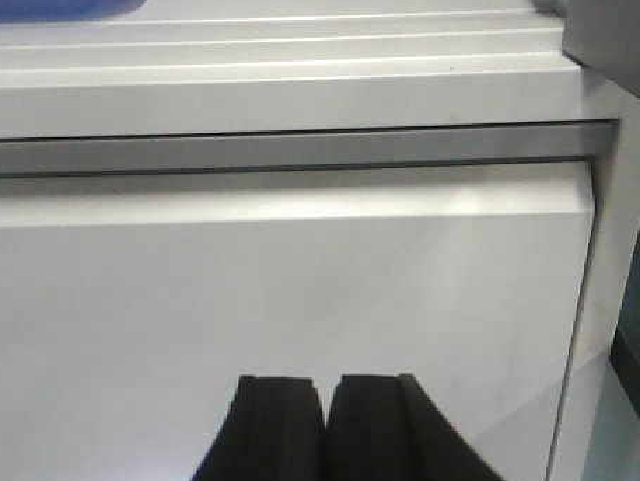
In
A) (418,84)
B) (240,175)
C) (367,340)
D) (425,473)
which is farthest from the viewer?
(367,340)

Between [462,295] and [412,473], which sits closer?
[412,473]

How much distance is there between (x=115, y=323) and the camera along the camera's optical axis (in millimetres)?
366

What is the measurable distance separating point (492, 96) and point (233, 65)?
117mm

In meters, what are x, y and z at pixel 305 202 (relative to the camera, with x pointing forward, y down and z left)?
(0.336, -0.018, 0.007)

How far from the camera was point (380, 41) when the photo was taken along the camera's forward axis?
33.1 cm

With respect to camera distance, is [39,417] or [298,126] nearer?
[298,126]

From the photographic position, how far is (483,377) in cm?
38.5

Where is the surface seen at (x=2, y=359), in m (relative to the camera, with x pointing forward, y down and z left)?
(0.379, 0.065, 0.173)

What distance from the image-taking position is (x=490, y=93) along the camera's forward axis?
30.3 cm

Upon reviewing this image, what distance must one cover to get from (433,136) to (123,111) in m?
0.140

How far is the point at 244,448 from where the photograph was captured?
0.298 feet

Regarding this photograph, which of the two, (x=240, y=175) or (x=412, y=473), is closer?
(x=412, y=473)

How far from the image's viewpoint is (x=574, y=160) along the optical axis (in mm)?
331

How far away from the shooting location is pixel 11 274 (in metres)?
0.351

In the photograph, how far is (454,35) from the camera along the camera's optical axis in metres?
0.331

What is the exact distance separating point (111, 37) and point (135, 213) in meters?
0.089

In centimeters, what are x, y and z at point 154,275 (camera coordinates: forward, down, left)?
(35.1, 1.8, 8.4)

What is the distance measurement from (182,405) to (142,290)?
0.265 feet

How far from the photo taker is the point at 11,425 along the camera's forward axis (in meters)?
0.406

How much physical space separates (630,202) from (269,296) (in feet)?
0.595

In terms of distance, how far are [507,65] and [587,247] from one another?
102mm

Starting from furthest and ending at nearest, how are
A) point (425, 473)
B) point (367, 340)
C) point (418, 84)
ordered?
point (367, 340) → point (418, 84) → point (425, 473)
